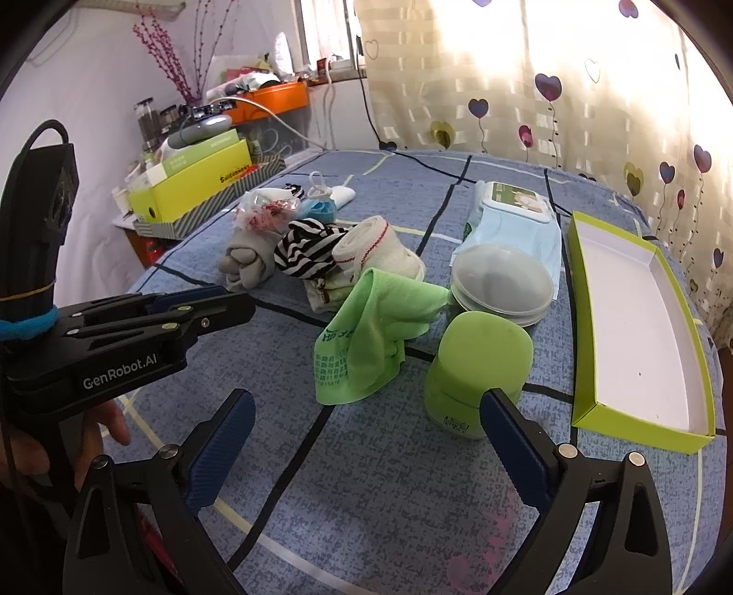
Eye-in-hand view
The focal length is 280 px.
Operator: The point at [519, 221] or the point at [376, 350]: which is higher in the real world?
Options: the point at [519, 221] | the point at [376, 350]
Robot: the point at [519, 221]
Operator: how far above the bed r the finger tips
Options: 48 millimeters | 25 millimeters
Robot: 48 millimeters
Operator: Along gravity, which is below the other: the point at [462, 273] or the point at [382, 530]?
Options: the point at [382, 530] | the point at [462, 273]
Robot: the point at [382, 530]
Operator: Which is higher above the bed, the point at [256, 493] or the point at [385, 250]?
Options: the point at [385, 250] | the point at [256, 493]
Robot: the point at [385, 250]
